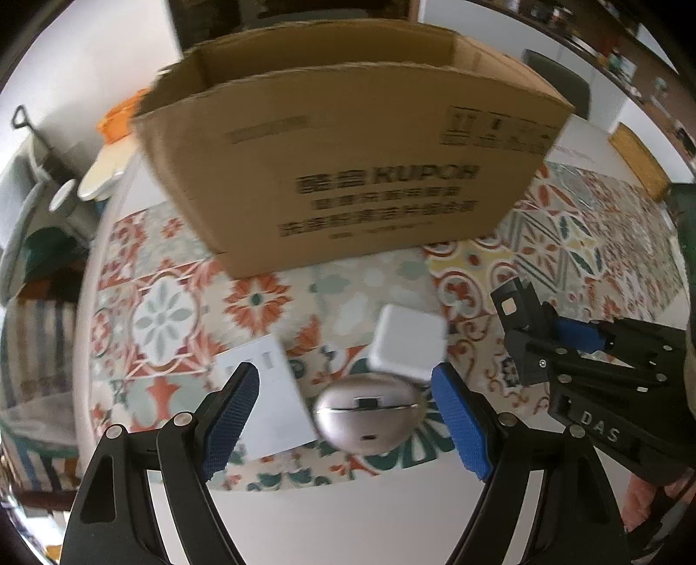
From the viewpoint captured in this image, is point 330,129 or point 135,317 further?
point 135,317

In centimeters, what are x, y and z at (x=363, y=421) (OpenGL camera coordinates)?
(1.0, -7.0, -13.7)

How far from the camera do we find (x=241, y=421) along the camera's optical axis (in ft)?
0.29

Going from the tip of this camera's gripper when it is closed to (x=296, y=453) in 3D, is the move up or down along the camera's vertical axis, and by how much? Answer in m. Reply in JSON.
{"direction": "down", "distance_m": 0.070}

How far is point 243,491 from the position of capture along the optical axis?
0.14 m

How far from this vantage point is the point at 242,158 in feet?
0.32

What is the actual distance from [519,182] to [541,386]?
160 millimetres

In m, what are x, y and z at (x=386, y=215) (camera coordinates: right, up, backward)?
(0.026, 0.050, -0.161)

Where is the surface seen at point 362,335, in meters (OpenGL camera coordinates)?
(0.012, -0.028, -0.186)

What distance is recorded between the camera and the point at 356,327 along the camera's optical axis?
188 millimetres

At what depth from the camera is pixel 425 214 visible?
167mm

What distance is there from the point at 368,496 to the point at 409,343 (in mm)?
110

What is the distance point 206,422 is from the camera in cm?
7.0

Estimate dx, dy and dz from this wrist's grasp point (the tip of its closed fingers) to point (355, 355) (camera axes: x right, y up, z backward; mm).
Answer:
(7, -6, -50)

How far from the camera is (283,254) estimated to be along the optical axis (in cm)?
18.0

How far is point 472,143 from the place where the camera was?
11.0 centimetres

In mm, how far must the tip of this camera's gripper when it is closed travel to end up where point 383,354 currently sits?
31

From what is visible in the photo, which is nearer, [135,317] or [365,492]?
[365,492]

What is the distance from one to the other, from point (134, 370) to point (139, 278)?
0.09m

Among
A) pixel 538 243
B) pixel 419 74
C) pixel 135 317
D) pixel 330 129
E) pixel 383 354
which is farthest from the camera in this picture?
pixel 538 243

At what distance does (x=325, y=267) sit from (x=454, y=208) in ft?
0.35

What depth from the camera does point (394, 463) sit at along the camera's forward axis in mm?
151

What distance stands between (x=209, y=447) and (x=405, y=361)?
4.53 inches

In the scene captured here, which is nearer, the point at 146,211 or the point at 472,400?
the point at 472,400

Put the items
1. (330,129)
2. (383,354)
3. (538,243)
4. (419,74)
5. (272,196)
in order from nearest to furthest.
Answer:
(419,74)
(330,129)
(272,196)
(383,354)
(538,243)

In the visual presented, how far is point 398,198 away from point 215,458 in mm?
153

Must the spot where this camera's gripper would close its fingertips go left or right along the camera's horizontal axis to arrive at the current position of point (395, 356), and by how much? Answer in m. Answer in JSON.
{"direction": "right", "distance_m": 0.029}
